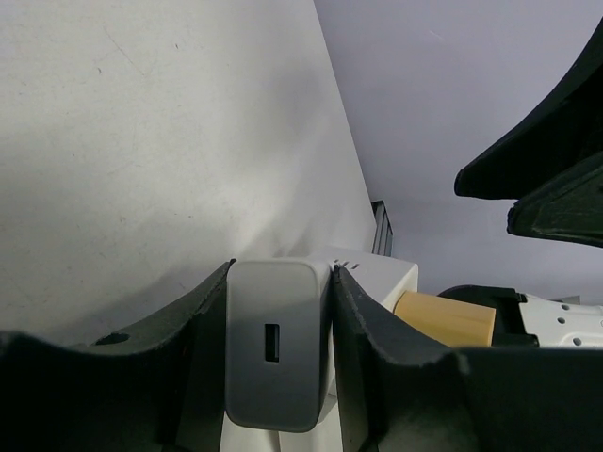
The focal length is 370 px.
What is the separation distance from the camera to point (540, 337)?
342mm

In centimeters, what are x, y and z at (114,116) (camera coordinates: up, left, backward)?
(4.3, 7.0, -13.9)

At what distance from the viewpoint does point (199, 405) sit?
0.276 ft

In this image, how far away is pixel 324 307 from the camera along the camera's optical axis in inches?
4.66

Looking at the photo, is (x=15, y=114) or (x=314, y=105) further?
(x=314, y=105)

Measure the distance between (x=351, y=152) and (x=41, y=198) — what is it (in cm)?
45.5

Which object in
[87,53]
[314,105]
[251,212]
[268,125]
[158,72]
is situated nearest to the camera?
[87,53]

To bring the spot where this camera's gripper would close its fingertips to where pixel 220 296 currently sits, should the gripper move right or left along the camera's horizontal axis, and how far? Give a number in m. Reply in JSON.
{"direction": "left", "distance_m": 0.017}

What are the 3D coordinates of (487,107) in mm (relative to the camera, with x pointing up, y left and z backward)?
(177, -275, -536)

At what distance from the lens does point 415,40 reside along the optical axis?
0.519m

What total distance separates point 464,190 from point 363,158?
456mm

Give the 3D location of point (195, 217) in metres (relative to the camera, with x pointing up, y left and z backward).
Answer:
(0.005, 0.049, -0.174)

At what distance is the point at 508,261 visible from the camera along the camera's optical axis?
2.132 ft

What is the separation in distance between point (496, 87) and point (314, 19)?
0.277m

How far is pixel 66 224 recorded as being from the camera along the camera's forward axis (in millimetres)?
114

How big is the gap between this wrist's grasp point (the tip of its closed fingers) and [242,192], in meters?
0.084

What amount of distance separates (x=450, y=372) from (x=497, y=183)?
177 millimetres

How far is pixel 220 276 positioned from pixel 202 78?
0.405ft

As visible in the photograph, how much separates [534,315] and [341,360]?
1.154 feet

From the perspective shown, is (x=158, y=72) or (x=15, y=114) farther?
(x=158, y=72)

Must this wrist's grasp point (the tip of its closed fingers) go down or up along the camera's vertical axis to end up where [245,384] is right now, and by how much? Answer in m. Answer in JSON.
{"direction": "down", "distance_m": 0.030}

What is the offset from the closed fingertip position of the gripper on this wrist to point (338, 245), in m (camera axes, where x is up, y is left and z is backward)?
(0.000, -0.046, -0.234)

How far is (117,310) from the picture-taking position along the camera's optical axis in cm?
12.6

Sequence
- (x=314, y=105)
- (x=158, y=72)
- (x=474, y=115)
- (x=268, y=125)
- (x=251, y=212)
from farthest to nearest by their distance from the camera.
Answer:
(x=474, y=115) > (x=314, y=105) > (x=268, y=125) > (x=251, y=212) > (x=158, y=72)

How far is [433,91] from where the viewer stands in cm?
54.6

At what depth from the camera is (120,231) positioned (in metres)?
0.133

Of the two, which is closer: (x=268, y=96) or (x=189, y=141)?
(x=189, y=141)
